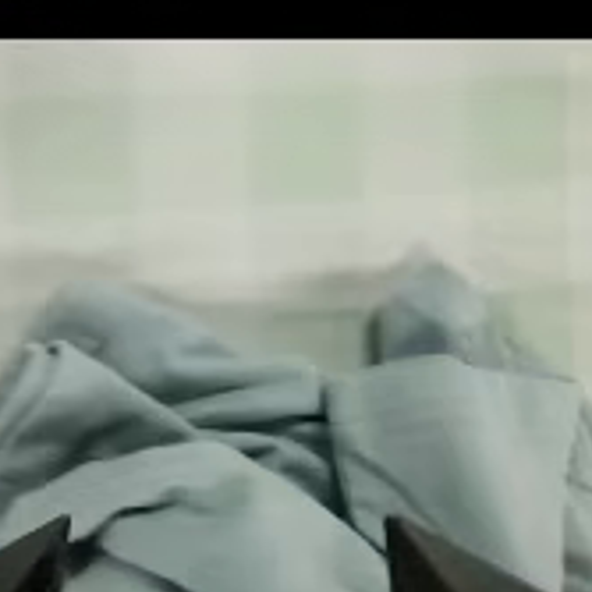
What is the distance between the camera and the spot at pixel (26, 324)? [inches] 10.7 inches
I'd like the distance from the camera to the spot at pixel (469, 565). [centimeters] 16.3 centimeters
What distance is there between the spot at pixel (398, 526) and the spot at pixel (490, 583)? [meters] 0.038 meters
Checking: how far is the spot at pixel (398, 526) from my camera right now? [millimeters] 188 millimeters
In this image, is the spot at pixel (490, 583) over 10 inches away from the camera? nope
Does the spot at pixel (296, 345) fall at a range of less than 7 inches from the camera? nope
